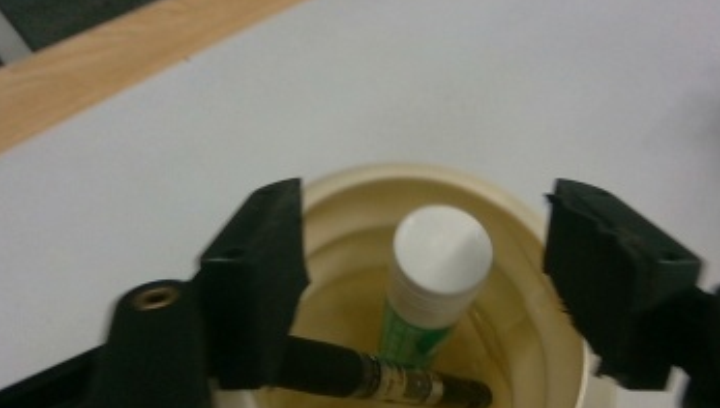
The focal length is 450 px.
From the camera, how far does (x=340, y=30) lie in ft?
1.037

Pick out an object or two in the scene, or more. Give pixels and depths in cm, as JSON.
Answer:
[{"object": "white-capped glue stick", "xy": [433, 278], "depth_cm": 10.8}, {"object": "dark pen", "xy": [385, 375], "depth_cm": 11.5}]

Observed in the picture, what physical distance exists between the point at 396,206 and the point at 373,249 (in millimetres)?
21

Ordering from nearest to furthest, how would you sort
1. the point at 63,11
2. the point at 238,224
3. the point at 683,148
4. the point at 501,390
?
1. the point at 238,224
2. the point at 501,390
3. the point at 683,148
4. the point at 63,11

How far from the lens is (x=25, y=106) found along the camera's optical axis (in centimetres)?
29.4

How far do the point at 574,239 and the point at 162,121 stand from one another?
243 millimetres

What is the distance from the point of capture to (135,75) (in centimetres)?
31.4

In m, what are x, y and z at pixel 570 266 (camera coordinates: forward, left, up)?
(0.087, -0.041, -0.012)

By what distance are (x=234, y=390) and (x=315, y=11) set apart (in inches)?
12.01

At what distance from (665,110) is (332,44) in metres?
0.227

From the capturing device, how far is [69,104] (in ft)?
0.974

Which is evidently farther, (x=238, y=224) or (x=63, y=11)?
(x=63, y=11)

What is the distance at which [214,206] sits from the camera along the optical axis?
0.233 metres

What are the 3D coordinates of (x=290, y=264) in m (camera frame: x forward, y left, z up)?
(0.087, 0.013, -0.011)

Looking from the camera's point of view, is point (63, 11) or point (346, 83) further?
point (63, 11)

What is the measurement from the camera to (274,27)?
0.315 metres

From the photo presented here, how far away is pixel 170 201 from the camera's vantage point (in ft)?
0.769

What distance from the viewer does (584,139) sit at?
0.876 ft
